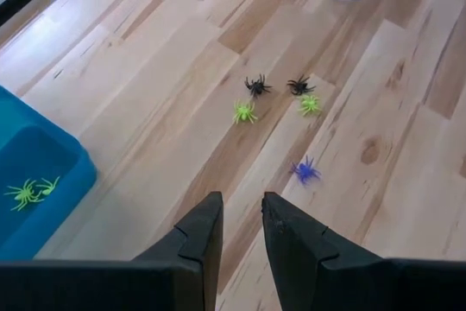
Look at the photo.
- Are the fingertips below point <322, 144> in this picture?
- Yes.
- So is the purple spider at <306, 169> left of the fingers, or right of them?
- Right.
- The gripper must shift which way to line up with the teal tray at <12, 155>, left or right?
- Left.
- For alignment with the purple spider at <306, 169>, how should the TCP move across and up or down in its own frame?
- 8.7 cm right, then 6.6 cm down.
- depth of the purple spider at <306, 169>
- 31.7 cm.
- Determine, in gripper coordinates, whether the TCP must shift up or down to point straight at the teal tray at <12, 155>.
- Down.
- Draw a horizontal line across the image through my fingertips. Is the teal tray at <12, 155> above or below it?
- Above.
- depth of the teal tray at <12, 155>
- 30.2 cm.
